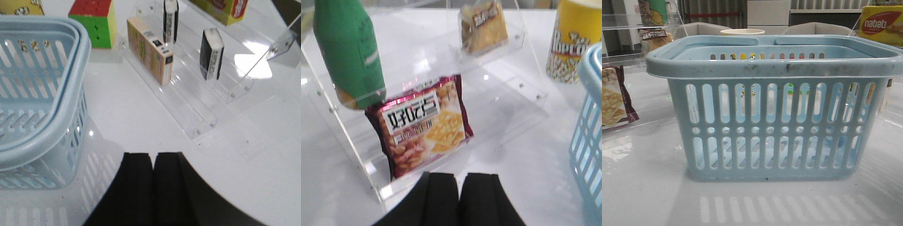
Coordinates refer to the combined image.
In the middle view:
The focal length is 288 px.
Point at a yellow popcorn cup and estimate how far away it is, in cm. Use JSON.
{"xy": [581, 35], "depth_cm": 51.9}
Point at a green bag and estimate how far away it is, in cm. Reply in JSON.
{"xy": [352, 53], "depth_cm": 32.9}
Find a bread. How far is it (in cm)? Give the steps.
Location: (483, 26)
Opposite edges: (461, 28), (506, 24)
Span in the image = √((506 − 461)² + (28 − 24)²) = 45 px
True span ≈ 7.5 cm
Distance = focal length × true span ÷ span in the image = 288 × 7.5 ÷ 45 = 48.0 cm
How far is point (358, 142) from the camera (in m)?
0.483
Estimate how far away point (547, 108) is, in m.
0.548
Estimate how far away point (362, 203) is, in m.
0.405
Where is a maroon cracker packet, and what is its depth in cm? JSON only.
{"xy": [425, 126], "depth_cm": 39.9}
